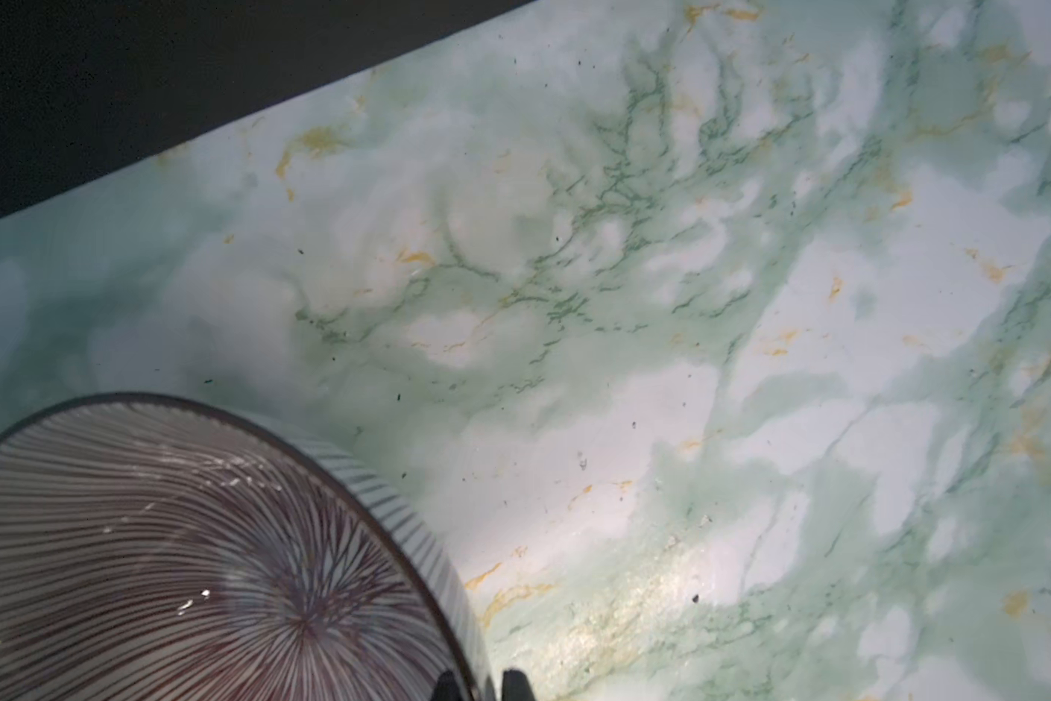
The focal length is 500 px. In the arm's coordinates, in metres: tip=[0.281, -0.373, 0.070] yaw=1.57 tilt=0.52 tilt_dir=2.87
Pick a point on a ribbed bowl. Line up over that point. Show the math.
Ribbed bowl: pixel (167, 614)
Where the gripper would land: (472, 699)
Gap right in the image ≈ -0.074 m
Gap up in the image ≈ 0.003 m
Image right, in the arm's axes = (cos(yaw), sin(yaw)) = (cos(1.57), sin(1.57)) = (0.001, 1.000)
Image up, in the arm's axes = (-sin(yaw), cos(yaw)) = (-1.000, 0.001)
Move = gap right × image right + gap up × image up = -0.074 × (0.001, 1.000) + 0.003 × (-1.000, 0.001) = (-0.003, -0.074) m
Target = tip + move = (0.281, -0.373) + (-0.003, -0.074) = (0.278, -0.447) m
Length of the move = √((-0.003)² + (-0.074)²) = 0.074 m
Lined up before moving (within 0.02 m)? 0.074 ≥ 0.02, so no
